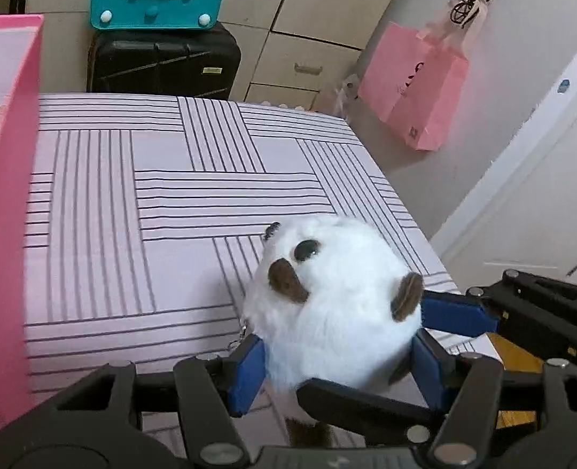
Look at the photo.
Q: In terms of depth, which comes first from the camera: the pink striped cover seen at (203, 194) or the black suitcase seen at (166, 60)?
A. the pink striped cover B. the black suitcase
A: A
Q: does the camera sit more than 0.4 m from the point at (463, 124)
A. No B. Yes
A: B
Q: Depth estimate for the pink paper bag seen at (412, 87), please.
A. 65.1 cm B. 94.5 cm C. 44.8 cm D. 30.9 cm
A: B
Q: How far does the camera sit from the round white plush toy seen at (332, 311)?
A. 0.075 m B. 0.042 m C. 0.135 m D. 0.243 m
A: C
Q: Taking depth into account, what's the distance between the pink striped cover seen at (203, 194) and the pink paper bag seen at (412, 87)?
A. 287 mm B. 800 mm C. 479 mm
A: B
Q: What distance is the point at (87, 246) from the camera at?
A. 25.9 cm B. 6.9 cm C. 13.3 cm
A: A
